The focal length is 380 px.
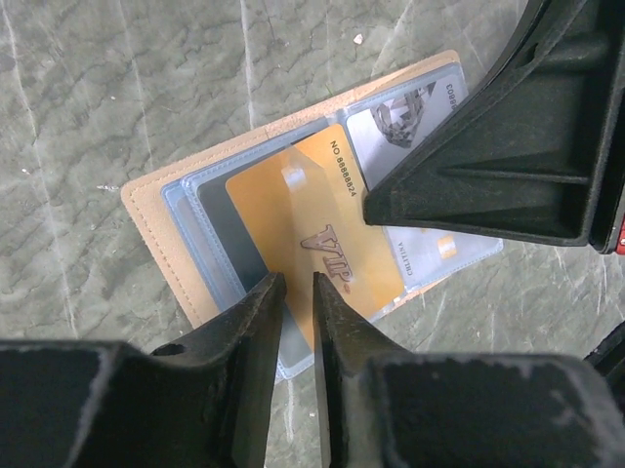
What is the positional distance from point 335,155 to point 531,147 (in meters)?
0.073

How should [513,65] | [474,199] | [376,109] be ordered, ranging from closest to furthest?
1. [513,65]
2. [474,199]
3. [376,109]

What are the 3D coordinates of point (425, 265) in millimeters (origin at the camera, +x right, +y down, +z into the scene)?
(57, 15, 192)

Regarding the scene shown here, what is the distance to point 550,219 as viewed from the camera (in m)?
0.140

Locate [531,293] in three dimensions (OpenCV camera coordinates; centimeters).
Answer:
(13.4, 3.5, 23.1)

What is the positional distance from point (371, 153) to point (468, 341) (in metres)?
0.124

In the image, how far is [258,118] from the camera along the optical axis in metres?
0.151

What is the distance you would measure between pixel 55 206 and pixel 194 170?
4.8cm

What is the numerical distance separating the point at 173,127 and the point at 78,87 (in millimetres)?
32

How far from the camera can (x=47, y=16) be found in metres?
0.120

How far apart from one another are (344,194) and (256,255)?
0.149 ft

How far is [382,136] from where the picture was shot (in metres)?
0.173

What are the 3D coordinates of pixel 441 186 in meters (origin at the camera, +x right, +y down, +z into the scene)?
(0.051, -0.019, 0.149)

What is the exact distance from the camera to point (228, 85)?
0.144m

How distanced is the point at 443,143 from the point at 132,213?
11.7 cm

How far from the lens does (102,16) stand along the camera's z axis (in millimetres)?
125

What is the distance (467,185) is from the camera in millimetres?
146

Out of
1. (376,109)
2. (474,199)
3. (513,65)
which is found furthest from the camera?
(376,109)

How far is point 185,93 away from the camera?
139 mm

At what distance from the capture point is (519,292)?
227 millimetres

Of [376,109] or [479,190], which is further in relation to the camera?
[376,109]

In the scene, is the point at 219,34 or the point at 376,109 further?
the point at 376,109
